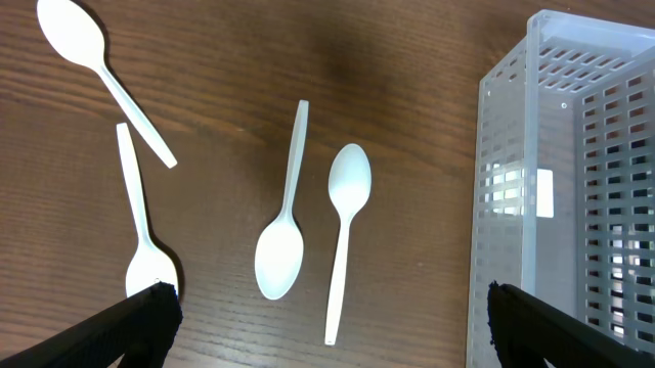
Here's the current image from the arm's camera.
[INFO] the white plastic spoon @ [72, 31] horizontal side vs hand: left
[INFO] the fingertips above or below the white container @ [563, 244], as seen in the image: below
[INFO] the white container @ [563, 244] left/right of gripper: right
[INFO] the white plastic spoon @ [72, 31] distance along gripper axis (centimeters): 23.2
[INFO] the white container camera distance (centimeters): 30.8
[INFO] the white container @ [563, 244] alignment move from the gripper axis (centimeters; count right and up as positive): 21.9, -11.4
